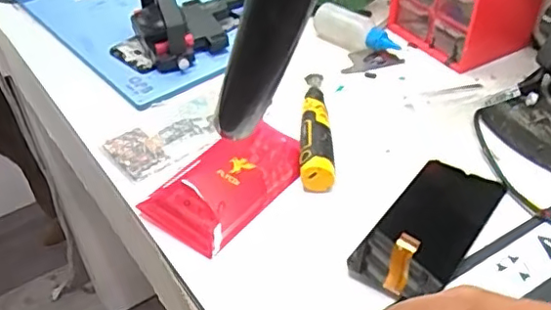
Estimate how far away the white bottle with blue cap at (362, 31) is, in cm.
65.6
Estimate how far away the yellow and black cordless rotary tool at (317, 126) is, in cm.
54.6
